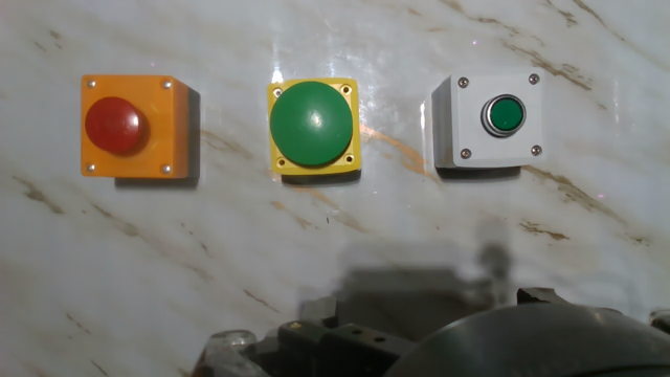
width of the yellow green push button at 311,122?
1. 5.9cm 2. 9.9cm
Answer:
1.
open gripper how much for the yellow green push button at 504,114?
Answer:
3.1cm.
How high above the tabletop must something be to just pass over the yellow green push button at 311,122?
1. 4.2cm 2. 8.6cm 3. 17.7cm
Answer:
2.
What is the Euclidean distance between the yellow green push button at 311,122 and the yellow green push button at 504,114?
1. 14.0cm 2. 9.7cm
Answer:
1.
